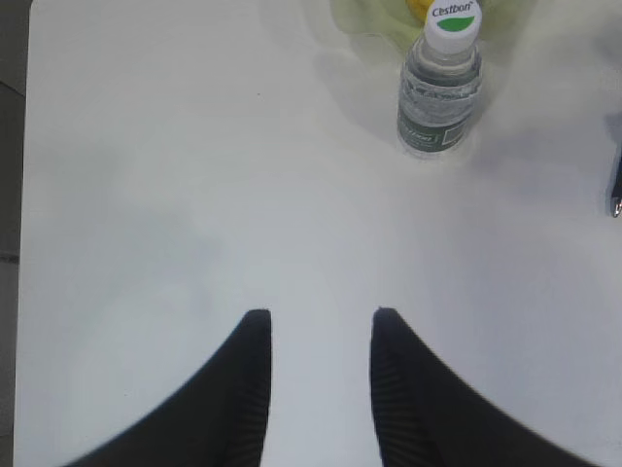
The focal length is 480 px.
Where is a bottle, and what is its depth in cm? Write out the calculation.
Position in the image: (441, 70)
Edge pixels: (402, 74), (481, 82)
Apparent size = sqrt((481 - 402)**2 + (82 - 74)**2) = 79 px
Actual size ~ 5.5 cm
Distance = focal length * actual size / apparent size = 480 * 5.5 / 79 = 33.4 cm
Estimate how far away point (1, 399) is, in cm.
55.7
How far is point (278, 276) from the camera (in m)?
0.442
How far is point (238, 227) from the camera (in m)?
0.460
